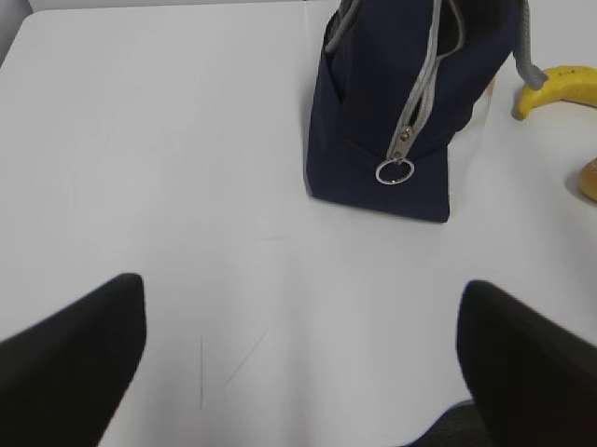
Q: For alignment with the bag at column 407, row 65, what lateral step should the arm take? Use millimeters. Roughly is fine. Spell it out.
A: Right seventy-five millimetres.
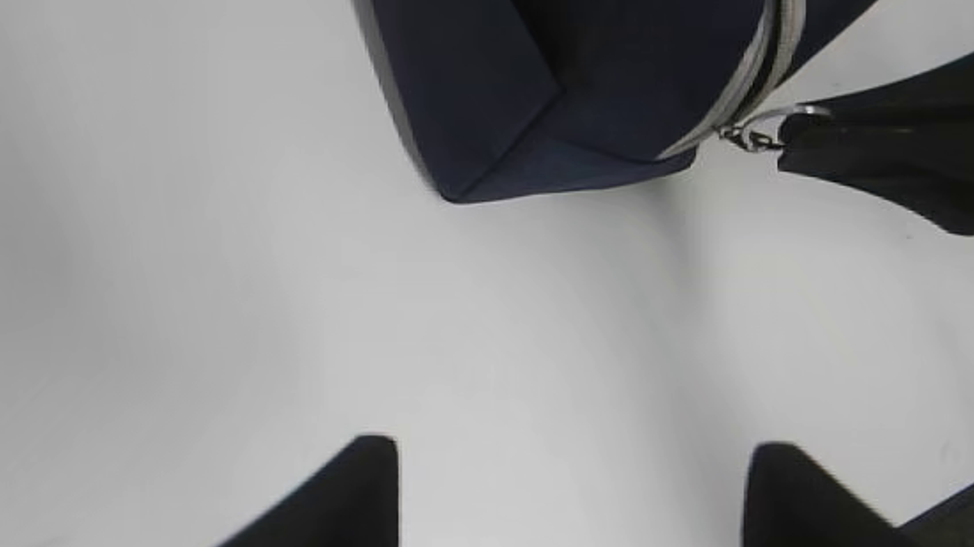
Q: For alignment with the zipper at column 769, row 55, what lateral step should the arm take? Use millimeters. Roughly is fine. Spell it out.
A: Right fifty-four millimetres.
